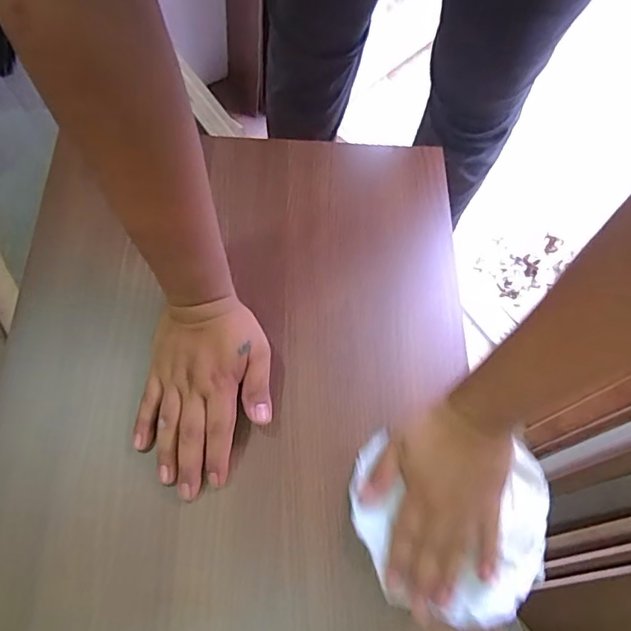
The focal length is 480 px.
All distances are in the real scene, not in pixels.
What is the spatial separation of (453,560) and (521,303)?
2.497 ft

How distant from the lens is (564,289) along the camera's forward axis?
0.324 metres

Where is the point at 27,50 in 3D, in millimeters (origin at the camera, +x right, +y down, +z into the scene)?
(-158, -144, 276)

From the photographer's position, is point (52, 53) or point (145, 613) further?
point (145, 613)

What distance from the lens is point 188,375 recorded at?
397mm

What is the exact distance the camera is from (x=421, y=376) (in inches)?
17.80

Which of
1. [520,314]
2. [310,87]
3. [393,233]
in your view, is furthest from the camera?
[520,314]

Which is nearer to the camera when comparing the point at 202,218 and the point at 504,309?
the point at 202,218

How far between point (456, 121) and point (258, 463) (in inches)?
18.39

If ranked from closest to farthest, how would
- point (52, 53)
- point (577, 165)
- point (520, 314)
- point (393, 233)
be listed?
1. point (52, 53)
2. point (393, 233)
3. point (520, 314)
4. point (577, 165)

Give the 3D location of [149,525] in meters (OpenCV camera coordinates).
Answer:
(-0.137, 0.173, 0.378)

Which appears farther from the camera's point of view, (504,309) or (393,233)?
(504,309)

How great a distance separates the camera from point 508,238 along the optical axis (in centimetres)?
108.8

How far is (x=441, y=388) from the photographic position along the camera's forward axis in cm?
44.4

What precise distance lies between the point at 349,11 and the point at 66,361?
0.497 metres

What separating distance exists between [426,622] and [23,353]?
0.412 metres

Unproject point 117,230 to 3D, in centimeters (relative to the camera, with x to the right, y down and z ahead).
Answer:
(-19.9, -8.4, 49.1)

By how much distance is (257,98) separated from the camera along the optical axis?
42.65 inches

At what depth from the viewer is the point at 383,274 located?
0.500 meters

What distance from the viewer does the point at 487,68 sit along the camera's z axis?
1.798 feet

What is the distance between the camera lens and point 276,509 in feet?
1.283

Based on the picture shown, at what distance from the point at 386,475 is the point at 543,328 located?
167 mm

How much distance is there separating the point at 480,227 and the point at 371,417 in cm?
79.3
